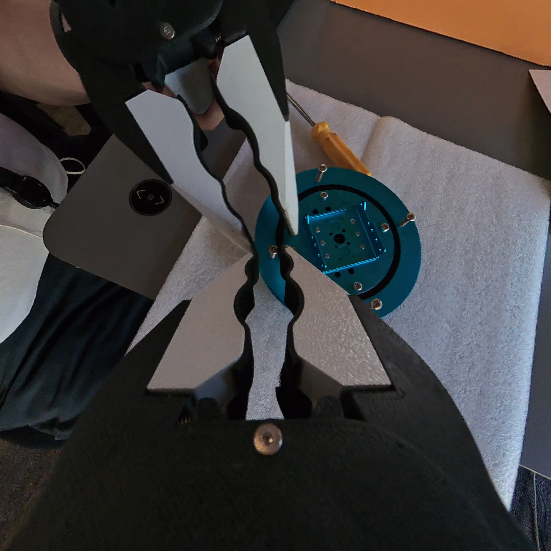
1. How much distance separates the camera from the yellow-handled screwdriver near (x=338, y=148)? I need it in m.
~0.202 m.
2. Tell me if the spot at pixel (x=167, y=255) is nearer to the camera than 0.1 m.
No.
3. What's the camera depth reading for the spot at pixel (x=506, y=69)? I need it in m.
~0.265 m.
4. quick check: the spot at pixel (x=258, y=482) or the spot at pixel (x=529, y=492) closer to cam?
The spot at pixel (x=258, y=482).
5. camera to the spot at pixel (x=100, y=322) distance pls
I need it in m.
~0.291 m.
6. Need to know if the spot at pixel (x=43, y=437) is further from the camera than the spot at pixel (x=45, y=269).
Yes.
7. Please estimate how far the spot at pixel (x=506, y=69) lies from the spot at pixel (x=100, y=322). I need it in m.
~0.550 m.
